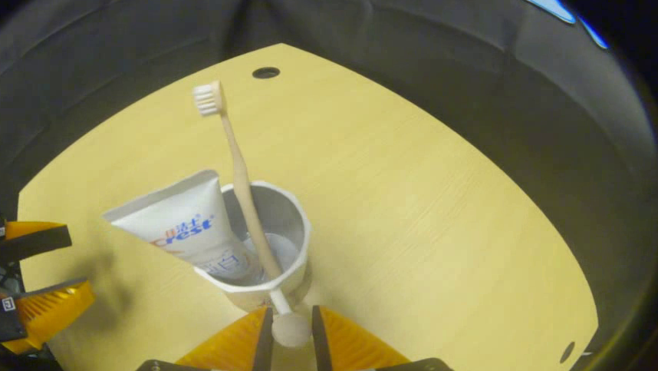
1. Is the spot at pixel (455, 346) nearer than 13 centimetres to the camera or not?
No.
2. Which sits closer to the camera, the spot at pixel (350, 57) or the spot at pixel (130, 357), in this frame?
The spot at pixel (130, 357) is nearer.
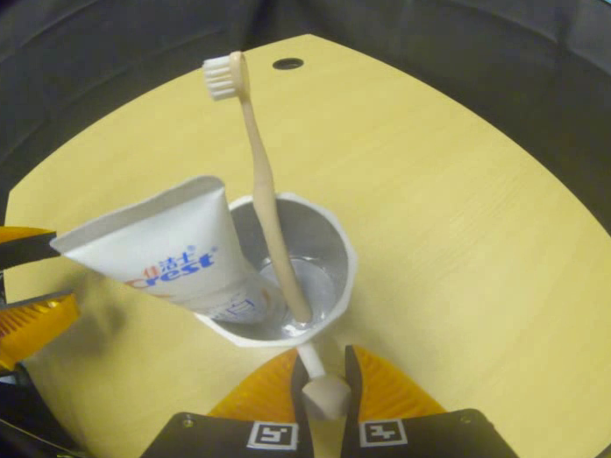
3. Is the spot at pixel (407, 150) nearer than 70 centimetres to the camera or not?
Yes.
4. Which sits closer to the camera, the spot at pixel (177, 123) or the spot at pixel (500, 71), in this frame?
The spot at pixel (500, 71) is nearer.
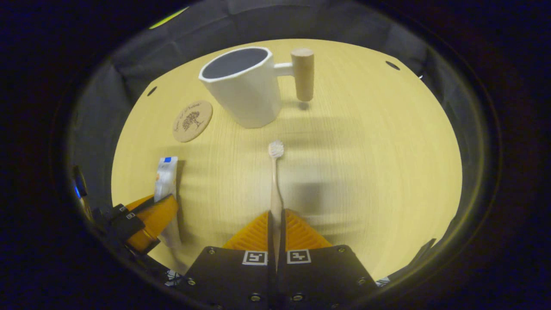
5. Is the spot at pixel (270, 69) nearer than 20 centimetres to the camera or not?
Yes.
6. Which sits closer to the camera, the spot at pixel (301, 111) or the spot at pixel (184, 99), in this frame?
The spot at pixel (301, 111) is nearer.
